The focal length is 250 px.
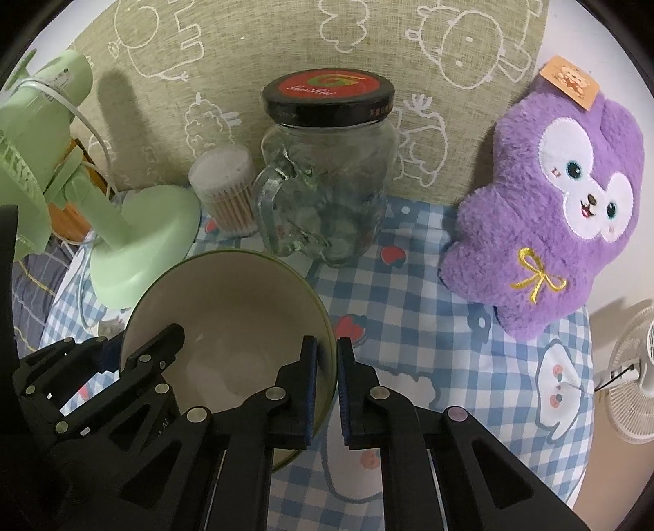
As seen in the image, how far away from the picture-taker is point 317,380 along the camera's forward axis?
10.8 centimetres

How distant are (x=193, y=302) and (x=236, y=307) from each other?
29 mm

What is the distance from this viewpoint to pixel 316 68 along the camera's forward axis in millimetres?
142

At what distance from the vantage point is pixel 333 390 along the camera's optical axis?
0.10 meters

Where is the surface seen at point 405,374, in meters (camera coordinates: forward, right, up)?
(0.167, 0.058, -0.068)

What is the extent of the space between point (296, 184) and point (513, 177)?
0.14 meters

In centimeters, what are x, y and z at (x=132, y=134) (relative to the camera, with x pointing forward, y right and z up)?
(20.9, -24.6, 18.6)

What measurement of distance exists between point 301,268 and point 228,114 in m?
0.17

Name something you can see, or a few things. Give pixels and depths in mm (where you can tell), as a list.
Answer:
- white fan (632,375)
- purple plush toy (548,195)
- blue-and-white checked cloth (428,334): 180 mm
- handled glass jar (327,175)

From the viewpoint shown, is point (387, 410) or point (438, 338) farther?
point (438, 338)

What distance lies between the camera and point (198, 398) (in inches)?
5.43

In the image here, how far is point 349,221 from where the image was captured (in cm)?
16.4

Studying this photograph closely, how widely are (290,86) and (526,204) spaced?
15.5 cm

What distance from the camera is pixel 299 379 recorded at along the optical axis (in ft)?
0.28

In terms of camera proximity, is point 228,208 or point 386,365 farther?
point 228,208

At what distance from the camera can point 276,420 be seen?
6.8cm

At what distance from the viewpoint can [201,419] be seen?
0.06 metres
